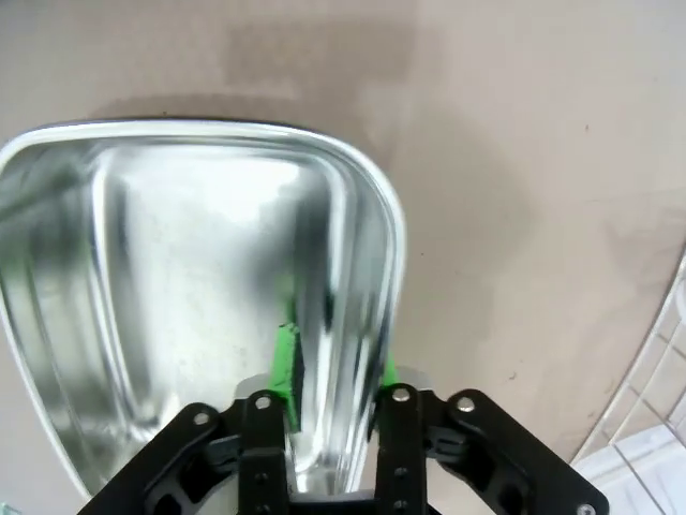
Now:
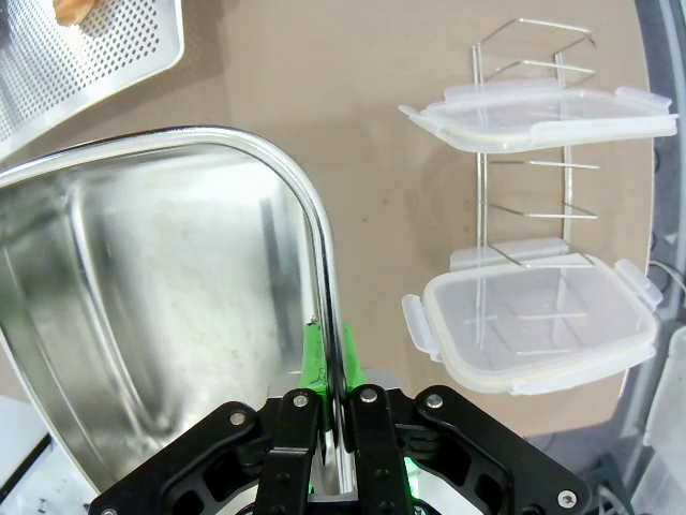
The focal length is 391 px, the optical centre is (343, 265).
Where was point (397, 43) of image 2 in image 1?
[637, 87]
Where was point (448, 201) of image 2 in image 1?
[594, 380]
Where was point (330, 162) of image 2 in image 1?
[447, 294]
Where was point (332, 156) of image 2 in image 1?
[456, 282]
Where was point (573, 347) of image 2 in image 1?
out of view
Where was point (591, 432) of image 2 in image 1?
hidden
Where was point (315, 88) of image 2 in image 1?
[469, 116]
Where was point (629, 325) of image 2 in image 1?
out of view
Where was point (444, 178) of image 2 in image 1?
[606, 349]
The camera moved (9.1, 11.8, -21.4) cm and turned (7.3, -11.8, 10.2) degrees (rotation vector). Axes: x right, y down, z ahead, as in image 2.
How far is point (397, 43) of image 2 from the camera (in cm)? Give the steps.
Same point in image 1: (637, 87)
Lens distortion: too large to triangulate
Estimated depth: about 32.2 cm
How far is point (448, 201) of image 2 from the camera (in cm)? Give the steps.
Same point in image 1: (594, 380)
Lens distortion: too large to triangulate
Estimated depth: about 35.8 cm
